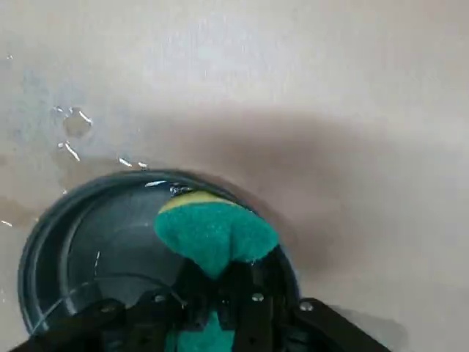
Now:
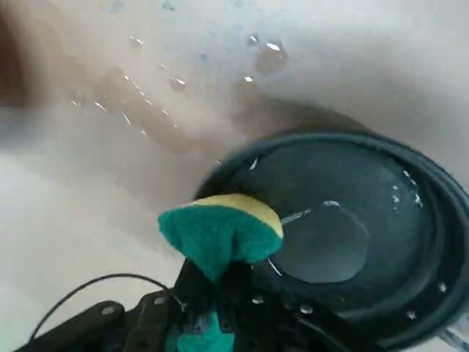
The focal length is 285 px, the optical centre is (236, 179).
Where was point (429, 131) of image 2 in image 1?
[227, 161]
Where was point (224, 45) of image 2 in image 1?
[33, 118]
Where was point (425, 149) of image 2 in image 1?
[230, 177]
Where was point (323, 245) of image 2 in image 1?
hidden
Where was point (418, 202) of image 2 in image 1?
hidden
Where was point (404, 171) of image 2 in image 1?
hidden
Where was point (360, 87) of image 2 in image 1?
[159, 134]
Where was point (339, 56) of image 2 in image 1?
[132, 111]
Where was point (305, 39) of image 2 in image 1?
[101, 102]
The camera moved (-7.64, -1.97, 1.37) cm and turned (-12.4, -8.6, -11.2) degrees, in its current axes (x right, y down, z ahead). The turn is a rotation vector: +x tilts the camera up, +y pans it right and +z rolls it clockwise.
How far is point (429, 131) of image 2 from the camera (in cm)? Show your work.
Match in image 1: (227, 161)
Lens distortion: small
With the camera's turn undone = (227, 161) rotated by (12.4, 8.6, 11.2) degrees = (280, 100)
Disparity in x = 280 - 429 = -149 px
Pixels from centre = 280 - 236 = 44 px
Depth = (focal length * move right - pixels from centre * move ahead) / disparity = (285 * (-7.64) - 44 * 1.37) / (-149) = (-2177.4 - 60.28) / (-149) = -2237.68 / (-149) = 15.0 cm
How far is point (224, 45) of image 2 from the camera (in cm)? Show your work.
Match in image 1: (33, 118)
Lens distortion: small
With the camera's turn undone = (33, 118) rotated by (12.4, 8.6, 11.2) degrees = (99, 23)
Disparity in x = 99 - 224 = -125 px
Pixels from centre = 99 - 236 = -137 px
Depth = (focal length * move right - pixels from centre * move ahead) / disparity = (285 * (-7.64) - (-137) * 1.37) / (-125) = (-2177.4 - (-187.69)) / (-125) = -1989.71 / (-125) = 15.9 cm
